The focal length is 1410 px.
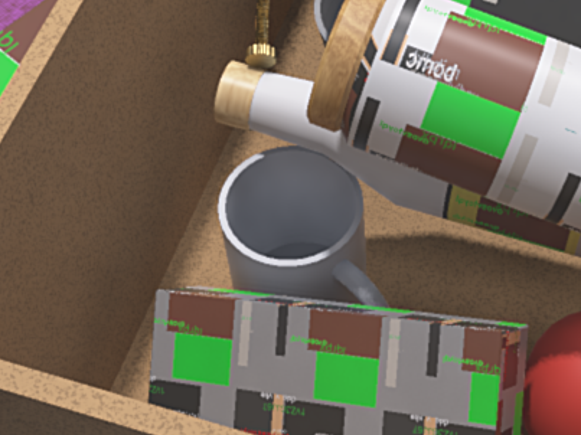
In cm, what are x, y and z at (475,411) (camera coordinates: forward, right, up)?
(57.2, 7.5, -7.9)

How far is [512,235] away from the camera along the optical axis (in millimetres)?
633

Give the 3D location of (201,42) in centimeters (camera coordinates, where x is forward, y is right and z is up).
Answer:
(70.0, -4.5, 8.7)

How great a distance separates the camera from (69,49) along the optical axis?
55.5 centimetres

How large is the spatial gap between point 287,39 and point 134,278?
19.9 cm

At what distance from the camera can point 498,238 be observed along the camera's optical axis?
737 mm

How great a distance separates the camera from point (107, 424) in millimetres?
456

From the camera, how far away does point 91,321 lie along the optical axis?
0.65 meters

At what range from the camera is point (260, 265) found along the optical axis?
0.64 metres

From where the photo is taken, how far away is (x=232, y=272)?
676 millimetres

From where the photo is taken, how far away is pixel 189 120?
71.4 centimetres

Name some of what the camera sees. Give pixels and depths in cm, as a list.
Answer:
- box (351, 383): 59.5 cm
- jar (485, 104): 54.1 cm
- mug (296, 223): 72.4 cm
